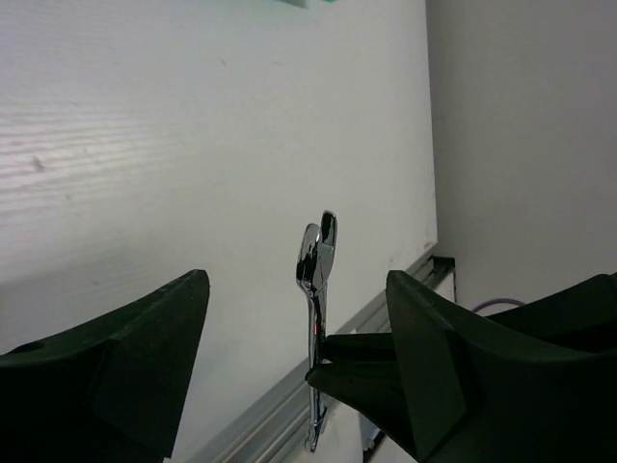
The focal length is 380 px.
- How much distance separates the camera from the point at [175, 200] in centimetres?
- 24.3 cm
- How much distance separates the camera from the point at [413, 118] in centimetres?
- 58.3 cm
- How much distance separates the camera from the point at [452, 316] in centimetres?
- 9.4 cm
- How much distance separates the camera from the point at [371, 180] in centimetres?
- 46.9 cm
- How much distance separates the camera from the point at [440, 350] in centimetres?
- 9.0 cm
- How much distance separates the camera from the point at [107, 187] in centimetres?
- 20.7 cm
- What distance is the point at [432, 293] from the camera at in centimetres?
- 11.5 cm
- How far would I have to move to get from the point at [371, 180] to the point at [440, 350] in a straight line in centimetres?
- 39.4 cm
